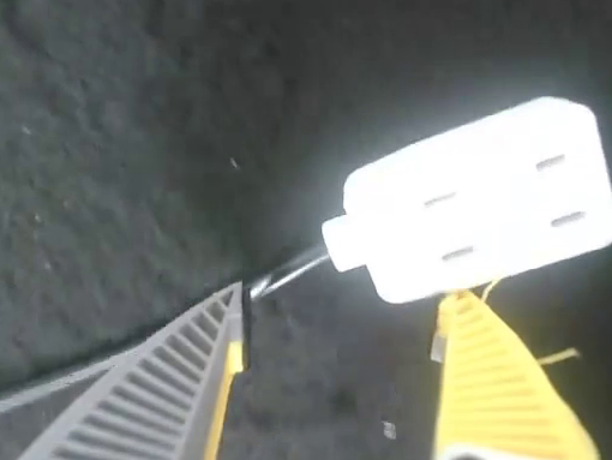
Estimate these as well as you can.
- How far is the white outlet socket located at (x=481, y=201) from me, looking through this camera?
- 109 millimeters
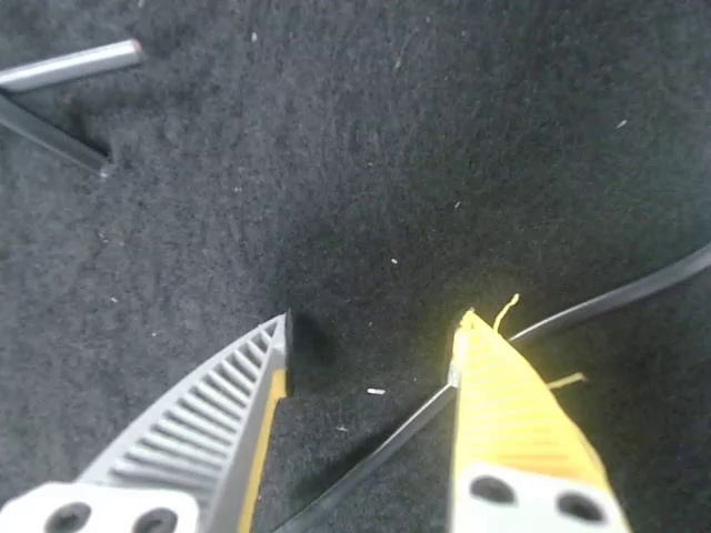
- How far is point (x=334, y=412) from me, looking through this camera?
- 128 millimeters
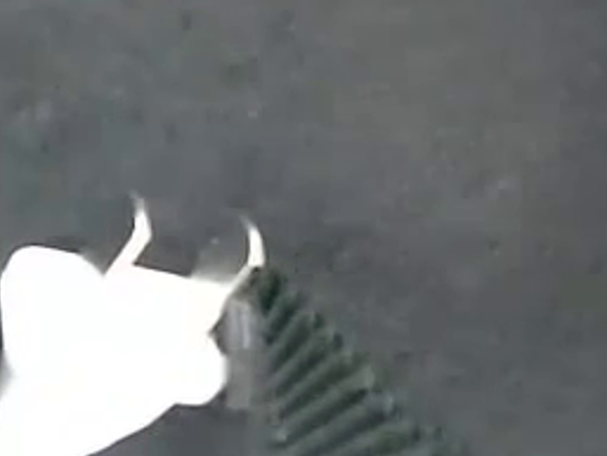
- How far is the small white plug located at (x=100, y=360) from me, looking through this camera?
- 121 millimeters
